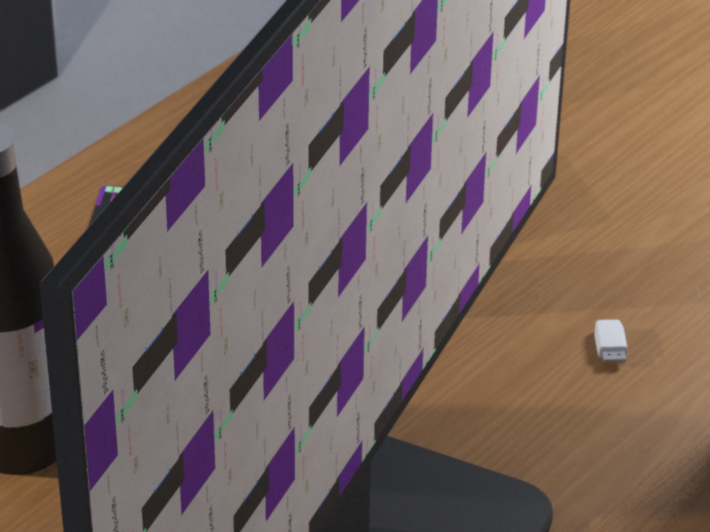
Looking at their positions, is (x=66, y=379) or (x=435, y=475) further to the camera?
(x=435, y=475)

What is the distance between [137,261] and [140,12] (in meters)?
2.211

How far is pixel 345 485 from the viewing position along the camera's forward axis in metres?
1.289

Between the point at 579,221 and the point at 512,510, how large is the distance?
28.9 cm

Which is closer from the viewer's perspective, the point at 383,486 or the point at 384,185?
the point at 384,185

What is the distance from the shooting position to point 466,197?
4.407 feet

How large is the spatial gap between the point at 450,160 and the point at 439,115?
0.150 ft

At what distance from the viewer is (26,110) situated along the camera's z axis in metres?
2.962

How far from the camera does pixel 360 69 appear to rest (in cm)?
112.3

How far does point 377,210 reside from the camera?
1.205m

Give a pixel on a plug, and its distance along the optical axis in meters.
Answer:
[611,341], 1.524 meters

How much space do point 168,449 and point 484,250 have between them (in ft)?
1.361

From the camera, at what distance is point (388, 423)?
133.1cm

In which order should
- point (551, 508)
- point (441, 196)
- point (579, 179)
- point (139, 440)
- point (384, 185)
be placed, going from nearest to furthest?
point (139, 440), point (384, 185), point (441, 196), point (551, 508), point (579, 179)

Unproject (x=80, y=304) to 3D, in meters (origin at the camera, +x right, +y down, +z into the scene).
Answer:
(-0.104, 0.014, 0.910)

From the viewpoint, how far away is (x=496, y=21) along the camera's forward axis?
4.267 ft

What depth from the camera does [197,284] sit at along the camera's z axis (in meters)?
1.012

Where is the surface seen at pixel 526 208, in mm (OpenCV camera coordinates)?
(105, -35, 1469)
